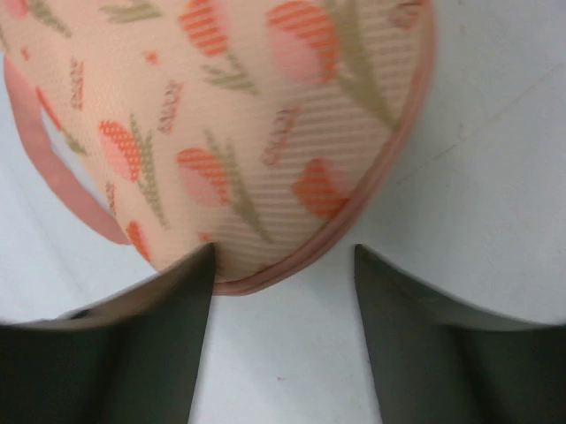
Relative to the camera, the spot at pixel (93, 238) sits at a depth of 27.5 cm.
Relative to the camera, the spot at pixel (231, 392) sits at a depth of 22.9 cm.
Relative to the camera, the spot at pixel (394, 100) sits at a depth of 10.2 cm.
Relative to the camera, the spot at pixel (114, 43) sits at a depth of 14.8 cm.
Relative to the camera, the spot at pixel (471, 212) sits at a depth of 13.7 cm.
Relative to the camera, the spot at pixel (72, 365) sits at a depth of 5.2 cm.
